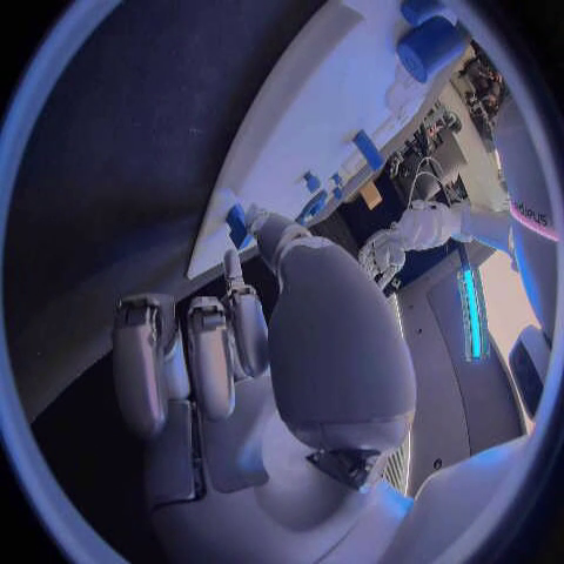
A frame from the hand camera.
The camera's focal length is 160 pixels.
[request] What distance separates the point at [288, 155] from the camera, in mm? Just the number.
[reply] 95
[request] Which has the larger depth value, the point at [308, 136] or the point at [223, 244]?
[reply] point at [223, 244]
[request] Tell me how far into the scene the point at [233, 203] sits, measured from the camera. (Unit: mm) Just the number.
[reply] 112
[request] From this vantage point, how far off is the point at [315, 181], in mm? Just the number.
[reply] 129
